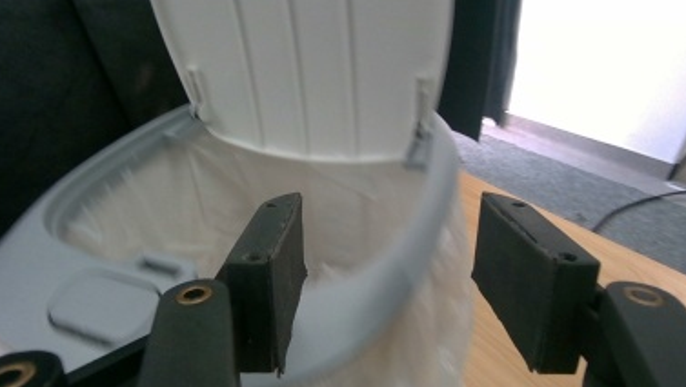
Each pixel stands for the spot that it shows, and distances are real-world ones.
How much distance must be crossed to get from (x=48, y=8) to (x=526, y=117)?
179.2 centimetres

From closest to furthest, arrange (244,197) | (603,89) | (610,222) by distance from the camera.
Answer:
(244,197) → (610,222) → (603,89)

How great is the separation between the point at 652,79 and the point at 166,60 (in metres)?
1.62

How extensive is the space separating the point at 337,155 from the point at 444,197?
94 millimetres

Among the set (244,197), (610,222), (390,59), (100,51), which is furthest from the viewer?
(610,222)

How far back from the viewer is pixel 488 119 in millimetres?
2009

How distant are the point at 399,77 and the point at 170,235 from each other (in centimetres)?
17.7

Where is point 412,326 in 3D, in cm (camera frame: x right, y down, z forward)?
(2.5, 4.8, 14.2)

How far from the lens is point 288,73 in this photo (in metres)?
0.23

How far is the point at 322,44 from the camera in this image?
0.21 metres

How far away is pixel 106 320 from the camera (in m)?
0.13

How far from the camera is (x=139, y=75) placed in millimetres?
1092

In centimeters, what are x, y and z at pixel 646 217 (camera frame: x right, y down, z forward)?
(106.0, 8.3, 133.3)

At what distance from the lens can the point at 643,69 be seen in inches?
54.79

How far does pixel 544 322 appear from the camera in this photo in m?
0.07

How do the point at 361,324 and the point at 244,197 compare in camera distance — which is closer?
the point at 361,324

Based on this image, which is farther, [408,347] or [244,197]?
[244,197]

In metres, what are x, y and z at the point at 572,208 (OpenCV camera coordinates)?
(0.840, 0.053, 1.413)

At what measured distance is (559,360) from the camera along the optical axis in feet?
0.24

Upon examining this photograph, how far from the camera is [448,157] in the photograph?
18.7 cm

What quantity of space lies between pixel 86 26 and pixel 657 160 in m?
1.90

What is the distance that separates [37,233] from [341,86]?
0.510 feet

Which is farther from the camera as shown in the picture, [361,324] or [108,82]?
[108,82]
